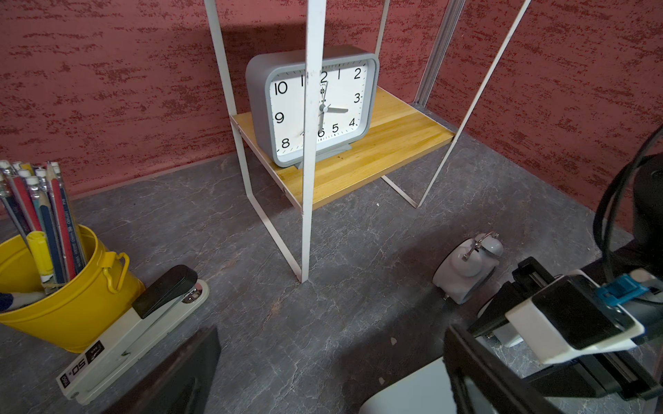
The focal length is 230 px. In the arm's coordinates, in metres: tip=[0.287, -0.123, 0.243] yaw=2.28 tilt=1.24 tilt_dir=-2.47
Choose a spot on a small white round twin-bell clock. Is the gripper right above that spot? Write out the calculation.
Small white round twin-bell clock: pixel (466, 269)
Where the gripper would land: (308, 407)
Error right in the image ≈ 0.194 m
Error up in the image ≈ 0.123 m
Image right, in the arm's axes = (cos(yaw), sin(yaw)) = (cos(2.28), sin(2.28)) = (-0.651, 0.759)
Image up, in the arm's axes = (-sin(yaw), cos(yaw)) = (-0.759, -0.651)
Move = error right × image right + error up × image up = 0.194 × (-0.651, 0.759) + 0.123 × (-0.759, -0.651) = (-0.220, 0.067) m
New position = tip + move = (0.287, -0.123) + (-0.220, 0.067) = (0.067, -0.056) m
Length of the move = √((-0.220)² + 0.067²) = 0.230 m
Lined up (within 0.02 m)? 0.230 ≥ 0.02, so no
